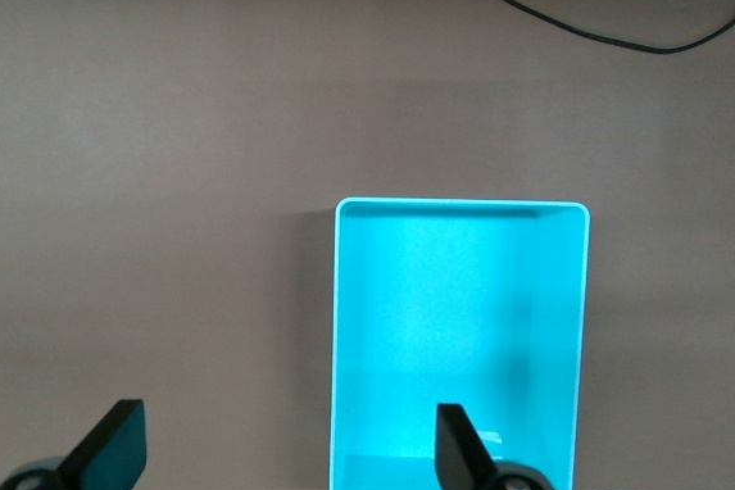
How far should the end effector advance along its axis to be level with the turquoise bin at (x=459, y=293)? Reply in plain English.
To be level with the turquoise bin at (x=459, y=293), the gripper must still advance 41 centimetres.
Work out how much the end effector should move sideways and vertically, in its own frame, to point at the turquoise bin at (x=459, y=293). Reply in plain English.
The sideways and vertical offset from the gripper's axis to the turquoise bin at (x=459, y=293) is 17 centimetres to the right and 6 centimetres down.
